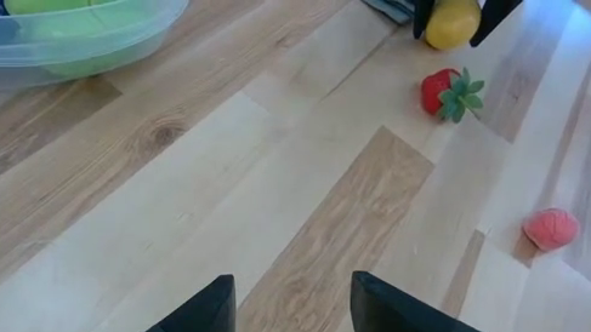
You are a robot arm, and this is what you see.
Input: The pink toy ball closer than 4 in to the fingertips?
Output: No
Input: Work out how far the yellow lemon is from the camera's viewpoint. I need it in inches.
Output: 11.9 in
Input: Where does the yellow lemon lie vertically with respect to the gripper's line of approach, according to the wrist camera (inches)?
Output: 3.9 in up
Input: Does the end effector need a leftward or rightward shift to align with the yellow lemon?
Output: Right
